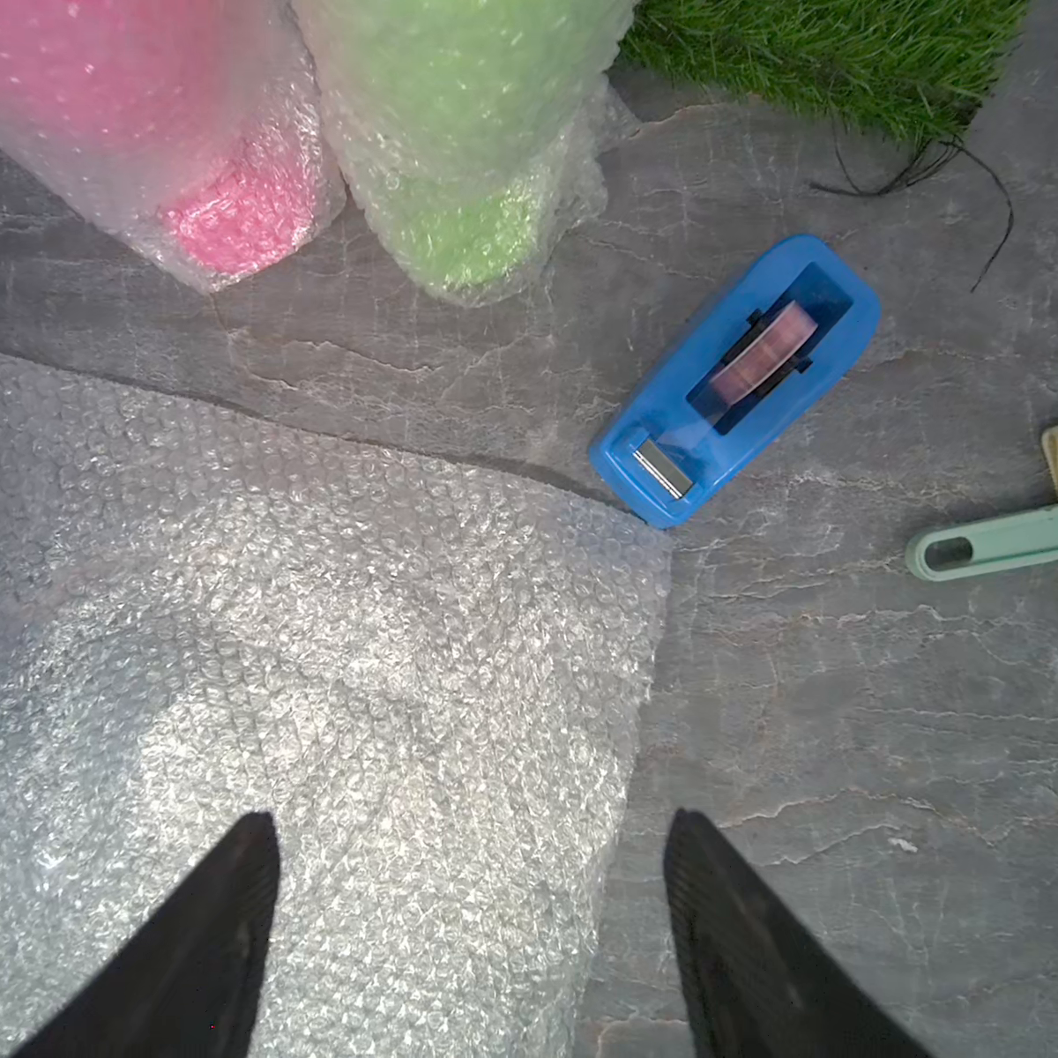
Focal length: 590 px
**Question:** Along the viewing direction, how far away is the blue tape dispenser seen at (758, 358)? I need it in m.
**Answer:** The blue tape dispenser seen at (758, 358) lies at roughly 0.228 metres from the camera.

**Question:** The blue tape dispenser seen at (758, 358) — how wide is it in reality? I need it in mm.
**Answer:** Width-wise, the blue tape dispenser seen at (758, 358) comes in at 55 millimetres.

